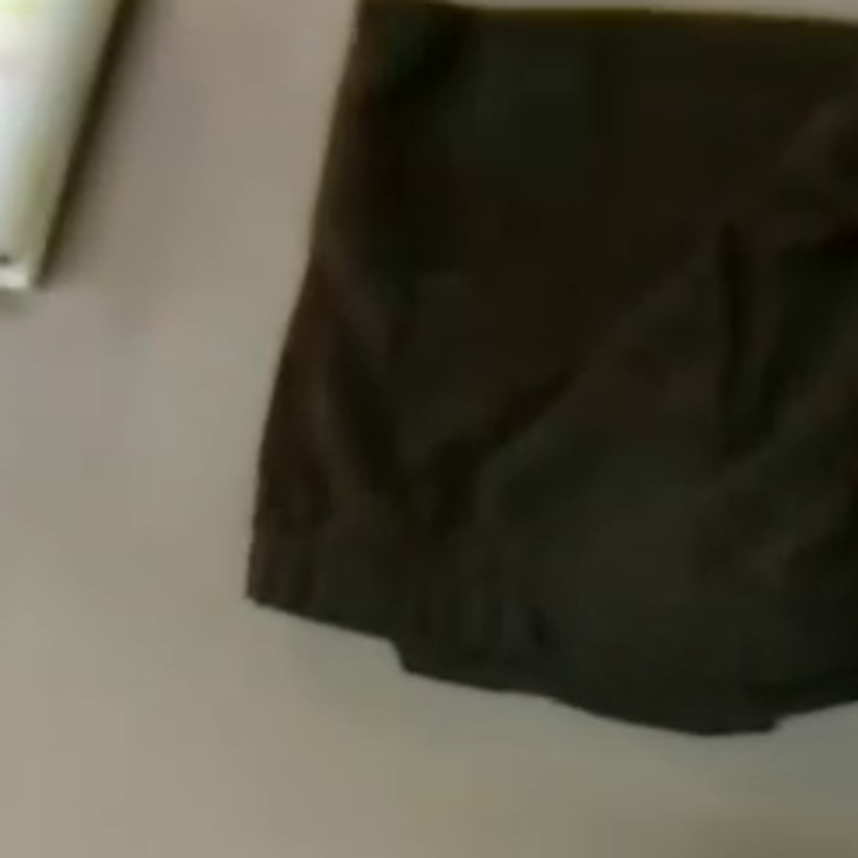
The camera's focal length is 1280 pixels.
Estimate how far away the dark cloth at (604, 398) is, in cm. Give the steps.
Actual span: about 16.6 cm
Endpoints: (558, 702), (664, 10)
Span in pixels = sqrt((664 - 558)^2 + (702 - 10)^2) = 700 px
Depth = focal length * actual span / span in pixels = 1280 * 16.6 / 700 = 30.4 cm
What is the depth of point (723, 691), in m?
0.28
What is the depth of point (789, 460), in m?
0.27
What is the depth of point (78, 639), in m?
0.35
